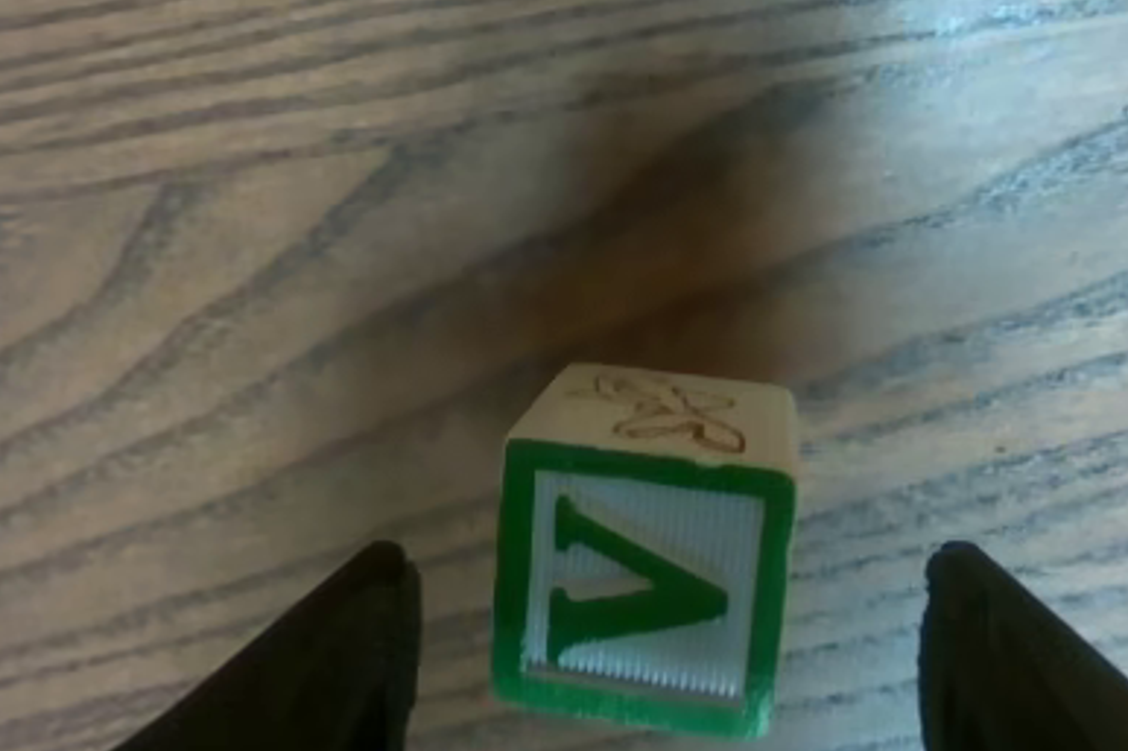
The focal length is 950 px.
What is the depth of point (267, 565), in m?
0.134
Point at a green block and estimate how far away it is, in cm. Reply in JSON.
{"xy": [647, 466], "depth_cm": 9.3}
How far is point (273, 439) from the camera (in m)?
0.131
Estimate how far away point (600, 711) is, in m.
0.097
